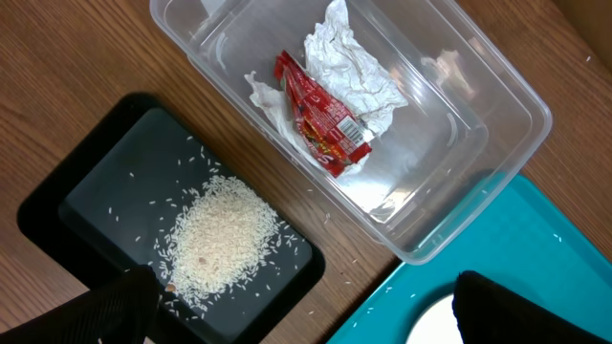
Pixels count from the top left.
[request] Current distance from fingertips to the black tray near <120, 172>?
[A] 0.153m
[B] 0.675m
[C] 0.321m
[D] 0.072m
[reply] C
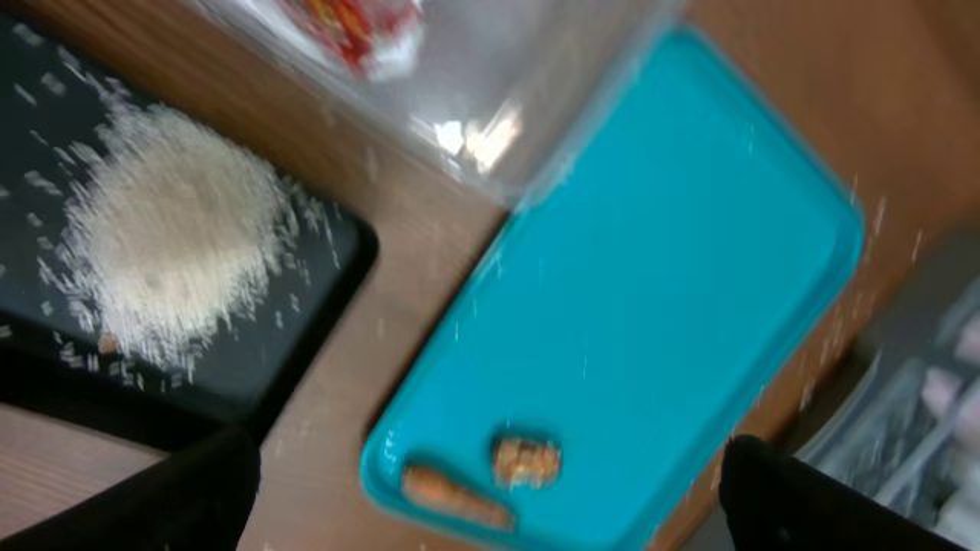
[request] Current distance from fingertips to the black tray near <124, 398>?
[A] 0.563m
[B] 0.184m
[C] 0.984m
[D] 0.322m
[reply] D
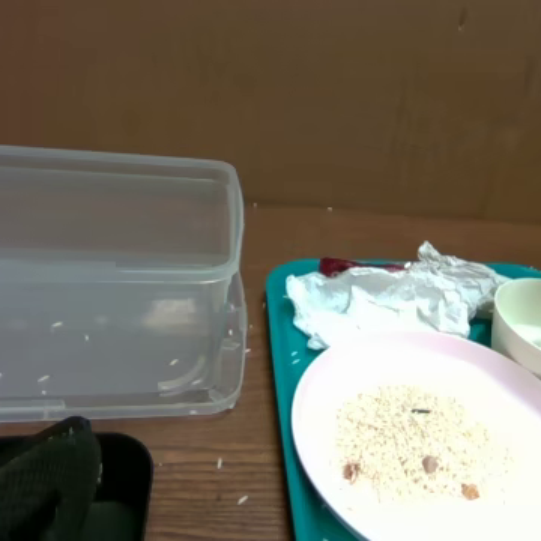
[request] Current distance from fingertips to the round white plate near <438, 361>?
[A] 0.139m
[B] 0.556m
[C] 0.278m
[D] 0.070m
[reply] C
